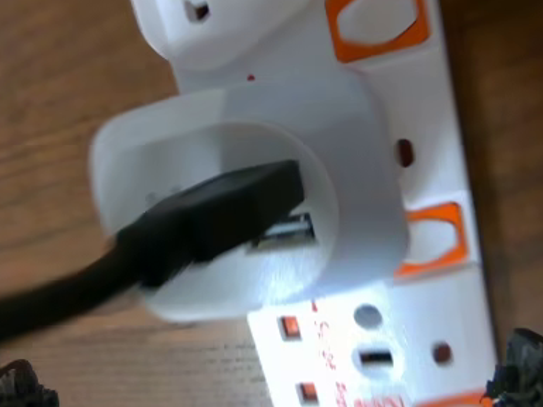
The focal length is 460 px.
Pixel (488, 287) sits 136 mm from the camera.
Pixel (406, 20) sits 103 mm from the camera.
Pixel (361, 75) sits 106 mm from the camera.
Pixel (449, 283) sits 117 mm from the camera.
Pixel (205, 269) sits 96 mm from the camera.
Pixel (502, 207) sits 129 mm from the camera.
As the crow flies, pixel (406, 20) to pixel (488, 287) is 81 mm.
